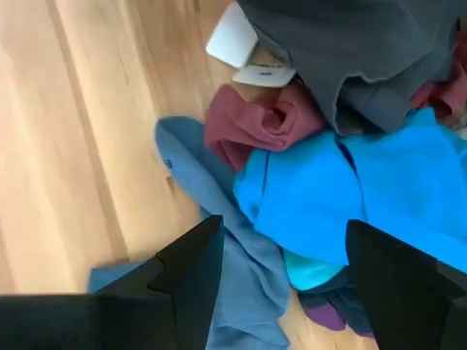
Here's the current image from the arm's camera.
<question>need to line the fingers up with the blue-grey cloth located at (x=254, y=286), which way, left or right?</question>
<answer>Left</answer>
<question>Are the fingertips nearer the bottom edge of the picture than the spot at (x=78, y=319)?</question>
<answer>No</answer>
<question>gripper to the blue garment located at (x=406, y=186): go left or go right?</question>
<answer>Right</answer>
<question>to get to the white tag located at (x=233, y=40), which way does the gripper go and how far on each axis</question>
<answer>Left by 31 mm, up by 70 mm and forward by 192 mm</answer>
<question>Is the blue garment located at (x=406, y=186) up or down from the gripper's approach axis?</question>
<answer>Down</answer>
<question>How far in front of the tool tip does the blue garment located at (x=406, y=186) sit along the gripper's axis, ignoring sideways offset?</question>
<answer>110 mm</answer>
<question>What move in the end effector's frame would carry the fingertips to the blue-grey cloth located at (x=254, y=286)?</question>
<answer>Left by 13 mm, down by 116 mm and forward by 110 mm</answer>
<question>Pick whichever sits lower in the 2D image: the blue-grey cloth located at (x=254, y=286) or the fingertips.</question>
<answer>The blue-grey cloth located at (x=254, y=286)</answer>
